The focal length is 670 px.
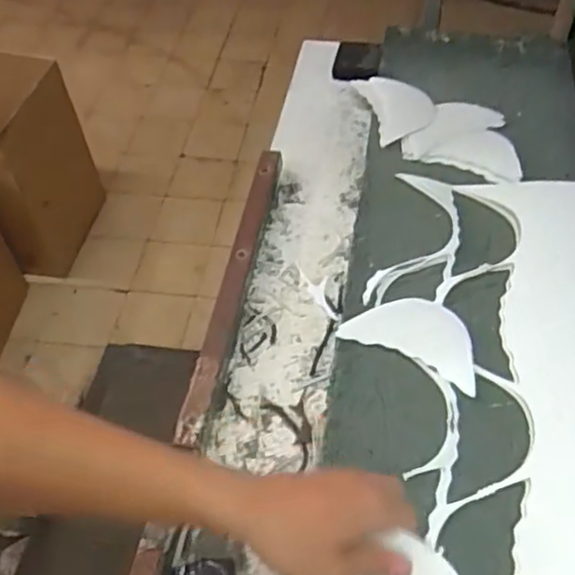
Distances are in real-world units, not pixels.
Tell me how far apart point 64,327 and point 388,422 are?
1.66 m

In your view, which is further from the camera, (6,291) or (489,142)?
(6,291)

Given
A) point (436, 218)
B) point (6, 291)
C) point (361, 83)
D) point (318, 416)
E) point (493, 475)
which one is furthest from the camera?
point (6, 291)

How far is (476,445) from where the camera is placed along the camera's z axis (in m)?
0.57

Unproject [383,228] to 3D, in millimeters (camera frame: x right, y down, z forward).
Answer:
(104, -64, 713)

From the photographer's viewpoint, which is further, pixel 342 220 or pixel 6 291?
pixel 6 291

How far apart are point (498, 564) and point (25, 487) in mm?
345

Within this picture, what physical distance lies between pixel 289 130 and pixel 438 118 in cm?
19.4

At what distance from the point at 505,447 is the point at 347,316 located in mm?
194

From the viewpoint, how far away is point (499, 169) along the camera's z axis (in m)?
0.76

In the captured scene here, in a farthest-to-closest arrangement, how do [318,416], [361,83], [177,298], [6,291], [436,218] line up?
[177,298] > [6,291] > [361,83] > [436,218] > [318,416]

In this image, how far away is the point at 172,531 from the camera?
54.1cm

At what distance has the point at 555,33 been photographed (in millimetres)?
987

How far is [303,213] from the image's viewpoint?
778 mm

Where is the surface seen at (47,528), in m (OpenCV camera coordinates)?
(-0.555, 0.558, 1.591)

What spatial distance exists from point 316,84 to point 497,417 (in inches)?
21.13

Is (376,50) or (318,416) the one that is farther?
(376,50)

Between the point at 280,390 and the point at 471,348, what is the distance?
0.607 ft

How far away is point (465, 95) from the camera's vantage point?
0.85m

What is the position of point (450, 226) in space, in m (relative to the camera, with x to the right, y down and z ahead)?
(0.176, -0.065, 0.707)

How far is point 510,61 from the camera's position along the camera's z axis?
2.909 ft

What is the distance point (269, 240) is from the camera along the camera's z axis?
0.75 metres

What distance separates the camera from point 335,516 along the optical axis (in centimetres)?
42.2
